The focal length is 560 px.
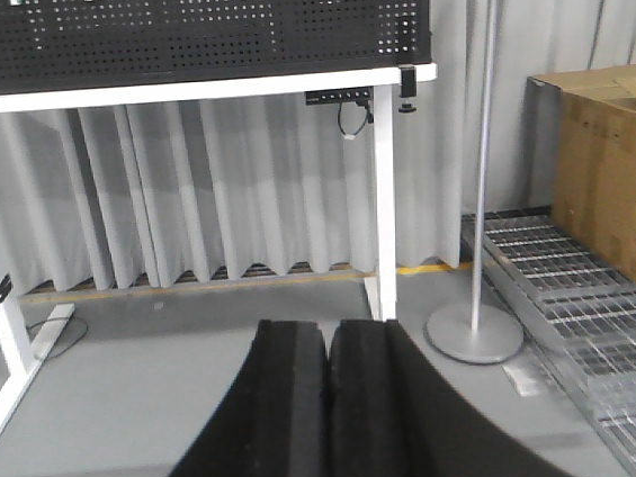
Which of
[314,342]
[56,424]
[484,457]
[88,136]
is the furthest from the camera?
[88,136]

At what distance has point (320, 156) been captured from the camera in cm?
186.8

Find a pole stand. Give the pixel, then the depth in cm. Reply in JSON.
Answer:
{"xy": [475, 326], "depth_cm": 164.5}

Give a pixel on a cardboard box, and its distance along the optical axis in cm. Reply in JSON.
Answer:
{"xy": [616, 163], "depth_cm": 148.0}

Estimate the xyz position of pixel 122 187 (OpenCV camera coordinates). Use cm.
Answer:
(-65.0, -17.1, 186.5)

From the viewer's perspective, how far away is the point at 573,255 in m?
1.666

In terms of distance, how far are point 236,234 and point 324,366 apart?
1.878 meters

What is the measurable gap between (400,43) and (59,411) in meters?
1.258

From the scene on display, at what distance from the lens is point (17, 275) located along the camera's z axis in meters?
1.984

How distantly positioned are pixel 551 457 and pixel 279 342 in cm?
132.6

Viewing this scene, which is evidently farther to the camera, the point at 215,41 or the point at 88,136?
the point at 88,136

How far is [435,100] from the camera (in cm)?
180.6

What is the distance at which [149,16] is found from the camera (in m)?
1.011

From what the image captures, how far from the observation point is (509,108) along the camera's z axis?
196.2 centimetres

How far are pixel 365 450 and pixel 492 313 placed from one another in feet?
5.677

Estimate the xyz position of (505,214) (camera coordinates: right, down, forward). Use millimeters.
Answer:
(711, -92, 2104)

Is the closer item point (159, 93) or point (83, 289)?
point (159, 93)

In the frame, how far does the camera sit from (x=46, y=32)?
1.012 meters

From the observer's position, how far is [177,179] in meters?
1.865
